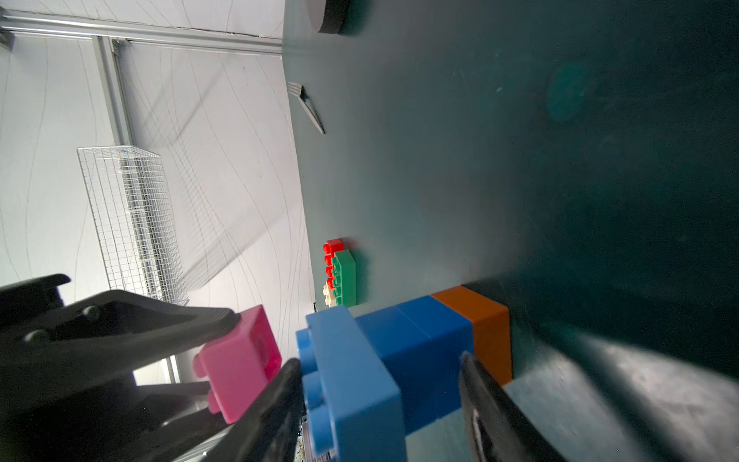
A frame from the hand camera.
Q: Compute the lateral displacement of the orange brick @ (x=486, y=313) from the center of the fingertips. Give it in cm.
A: Right 4.6 cm
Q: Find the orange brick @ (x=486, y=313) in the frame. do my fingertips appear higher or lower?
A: Lower
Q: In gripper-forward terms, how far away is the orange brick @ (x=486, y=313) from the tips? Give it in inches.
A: Around 0.7 in
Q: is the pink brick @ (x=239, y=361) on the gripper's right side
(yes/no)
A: No
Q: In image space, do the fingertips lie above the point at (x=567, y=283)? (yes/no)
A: No
